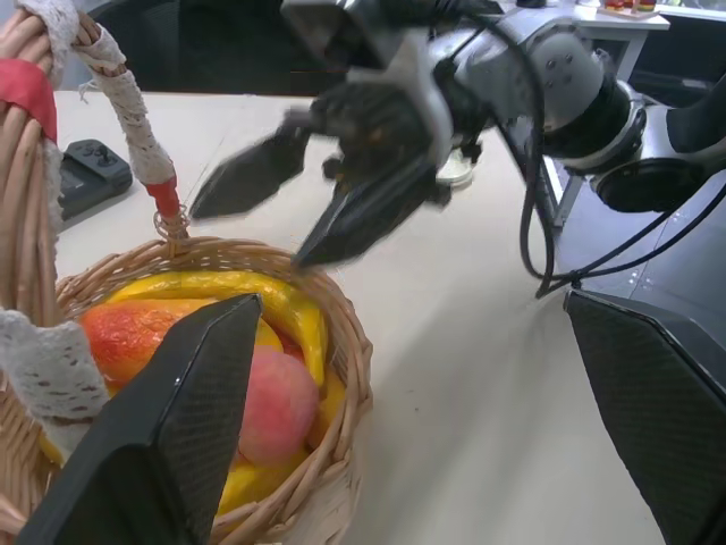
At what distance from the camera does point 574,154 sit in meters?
0.30

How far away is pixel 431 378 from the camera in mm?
333

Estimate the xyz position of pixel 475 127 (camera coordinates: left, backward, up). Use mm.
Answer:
(-62, -246, 81)

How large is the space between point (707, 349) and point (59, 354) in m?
0.13

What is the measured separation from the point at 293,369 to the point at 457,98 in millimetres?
167

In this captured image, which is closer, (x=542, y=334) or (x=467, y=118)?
(x=467, y=118)

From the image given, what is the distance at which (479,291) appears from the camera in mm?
400

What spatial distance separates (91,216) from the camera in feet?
1.57

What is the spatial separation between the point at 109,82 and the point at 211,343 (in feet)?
0.55

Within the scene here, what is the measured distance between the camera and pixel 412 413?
0.31 metres

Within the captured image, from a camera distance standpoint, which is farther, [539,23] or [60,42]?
[539,23]

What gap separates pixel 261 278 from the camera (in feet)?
0.98

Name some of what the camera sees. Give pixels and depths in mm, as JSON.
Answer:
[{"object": "banana", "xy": [303, 317], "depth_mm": 288}]

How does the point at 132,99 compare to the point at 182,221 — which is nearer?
the point at 132,99

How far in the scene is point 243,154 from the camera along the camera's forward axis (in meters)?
0.23

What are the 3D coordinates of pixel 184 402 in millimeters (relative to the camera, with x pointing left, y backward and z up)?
(25, -62, -18)

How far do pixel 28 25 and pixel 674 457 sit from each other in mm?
175

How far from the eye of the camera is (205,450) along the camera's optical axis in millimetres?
68
